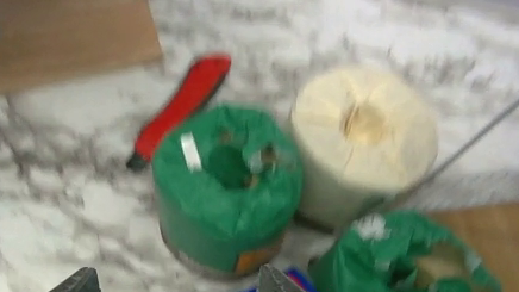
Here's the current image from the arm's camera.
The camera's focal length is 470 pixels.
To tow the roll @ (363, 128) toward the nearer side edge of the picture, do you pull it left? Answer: no
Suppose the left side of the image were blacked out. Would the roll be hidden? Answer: no
